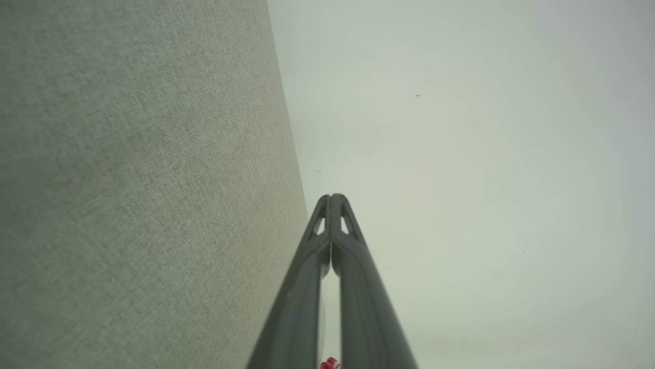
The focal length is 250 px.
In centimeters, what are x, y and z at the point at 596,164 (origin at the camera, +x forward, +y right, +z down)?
(49.3, 56.5, -6.6)

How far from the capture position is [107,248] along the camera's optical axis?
0.133 metres

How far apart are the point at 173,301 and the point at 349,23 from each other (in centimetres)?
50.9

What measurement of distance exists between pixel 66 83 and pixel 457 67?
528 mm

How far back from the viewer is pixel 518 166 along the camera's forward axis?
0.519 meters

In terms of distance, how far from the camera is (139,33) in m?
0.154

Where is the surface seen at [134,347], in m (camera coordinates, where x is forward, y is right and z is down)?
(0.146, -0.119, 0.093)

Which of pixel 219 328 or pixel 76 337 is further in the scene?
pixel 219 328

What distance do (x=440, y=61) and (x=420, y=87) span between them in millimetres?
54

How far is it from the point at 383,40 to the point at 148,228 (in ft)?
1.571

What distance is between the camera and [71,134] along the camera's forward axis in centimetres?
11.5

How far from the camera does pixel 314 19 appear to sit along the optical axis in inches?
18.31

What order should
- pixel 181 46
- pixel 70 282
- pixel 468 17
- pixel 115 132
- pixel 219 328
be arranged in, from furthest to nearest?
pixel 468 17
pixel 219 328
pixel 181 46
pixel 115 132
pixel 70 282

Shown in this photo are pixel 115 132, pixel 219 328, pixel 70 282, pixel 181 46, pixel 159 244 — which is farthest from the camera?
pixel 219 328

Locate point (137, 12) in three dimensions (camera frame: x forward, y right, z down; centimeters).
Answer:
(15.4, -12.5, -12.1)

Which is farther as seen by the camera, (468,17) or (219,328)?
(468,17)

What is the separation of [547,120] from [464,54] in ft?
0.706

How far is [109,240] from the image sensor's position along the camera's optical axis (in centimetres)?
13.4

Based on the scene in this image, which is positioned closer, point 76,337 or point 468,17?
point 76,337

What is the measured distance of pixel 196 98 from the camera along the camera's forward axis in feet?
0.688

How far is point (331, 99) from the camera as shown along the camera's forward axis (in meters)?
0.507

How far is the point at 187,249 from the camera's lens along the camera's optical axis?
7.56 inches

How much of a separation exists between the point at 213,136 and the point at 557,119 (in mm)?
610
